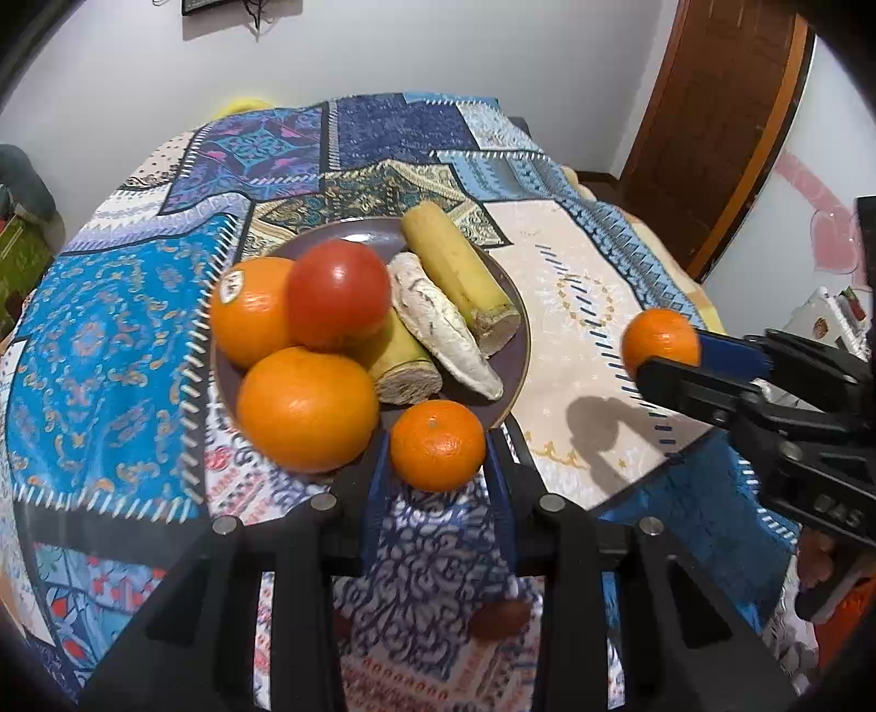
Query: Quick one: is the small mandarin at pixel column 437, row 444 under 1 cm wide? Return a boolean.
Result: False
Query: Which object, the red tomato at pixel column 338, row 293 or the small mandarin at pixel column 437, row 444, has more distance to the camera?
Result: The red tomato.
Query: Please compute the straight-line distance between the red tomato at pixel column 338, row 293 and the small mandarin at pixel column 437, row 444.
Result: Somewhere around 7 cm.
